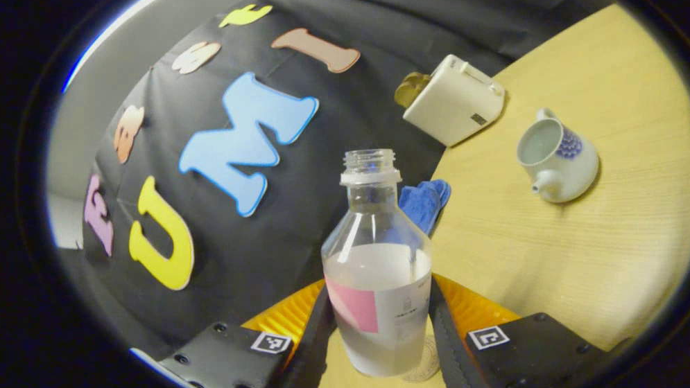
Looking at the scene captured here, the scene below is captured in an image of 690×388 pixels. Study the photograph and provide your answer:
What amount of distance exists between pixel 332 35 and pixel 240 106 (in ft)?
1.367

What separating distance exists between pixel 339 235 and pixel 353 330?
6.6cm

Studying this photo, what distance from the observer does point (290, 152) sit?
0.525 metres

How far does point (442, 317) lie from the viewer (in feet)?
0.274

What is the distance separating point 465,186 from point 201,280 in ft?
2.336

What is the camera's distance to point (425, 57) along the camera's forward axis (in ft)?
1.775

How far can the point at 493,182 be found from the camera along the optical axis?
281 mm

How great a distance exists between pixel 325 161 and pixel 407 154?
0.210 metres

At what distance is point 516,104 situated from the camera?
28.6 cm

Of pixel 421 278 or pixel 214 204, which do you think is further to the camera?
pixel 214 204

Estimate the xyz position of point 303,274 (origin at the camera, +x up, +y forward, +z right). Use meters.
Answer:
(-0.224, 0.510, -0.107)

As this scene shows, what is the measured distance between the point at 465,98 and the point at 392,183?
0.360m

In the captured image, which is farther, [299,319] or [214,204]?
[214,204]

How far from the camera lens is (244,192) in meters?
0.508

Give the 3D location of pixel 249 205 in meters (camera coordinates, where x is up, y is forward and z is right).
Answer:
(-0.033, 0.506, -0.232)

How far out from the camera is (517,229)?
0.616 feet

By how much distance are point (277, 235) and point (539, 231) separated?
507mm

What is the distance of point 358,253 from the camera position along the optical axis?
10.0 centimetres

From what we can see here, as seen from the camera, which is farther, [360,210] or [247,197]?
[247,197]

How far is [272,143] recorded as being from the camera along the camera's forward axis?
522mm

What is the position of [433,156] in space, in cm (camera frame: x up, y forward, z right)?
(11.4, 54.9, 23.6)
